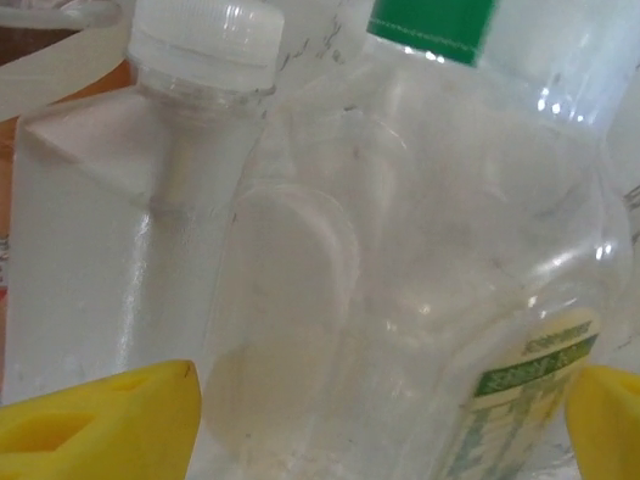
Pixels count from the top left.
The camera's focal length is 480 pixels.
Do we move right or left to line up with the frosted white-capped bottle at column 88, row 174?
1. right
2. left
2.
